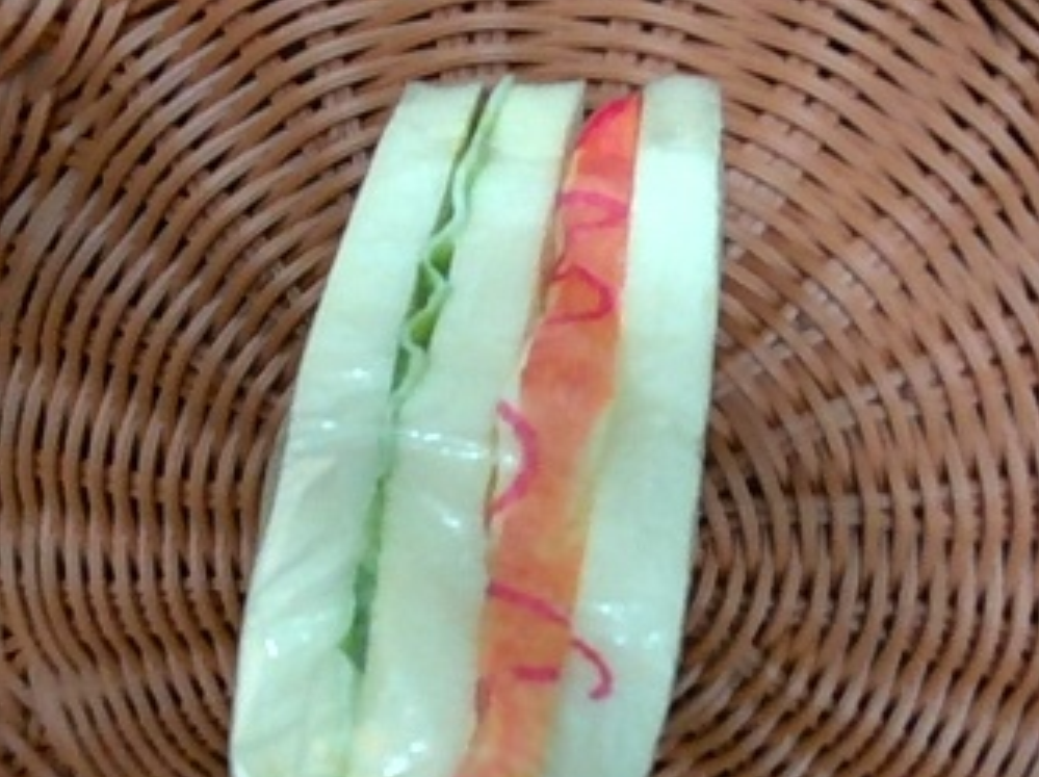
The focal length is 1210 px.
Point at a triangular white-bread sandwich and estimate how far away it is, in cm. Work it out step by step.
Position in the image: (469, 588)
Edge pixels: (252, 591), (675, 652)
Size in pixels = sqrt((675 - 252)^2 + (652 - 591)^2) = 427 px
Real size: about 4.7 cm
Depth = focal length * real size / size in pixels = 1210 * 4.7 / 427 = 13.3 cm
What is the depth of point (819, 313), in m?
0.200
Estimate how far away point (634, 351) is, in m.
0.143
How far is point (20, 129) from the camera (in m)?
0.202
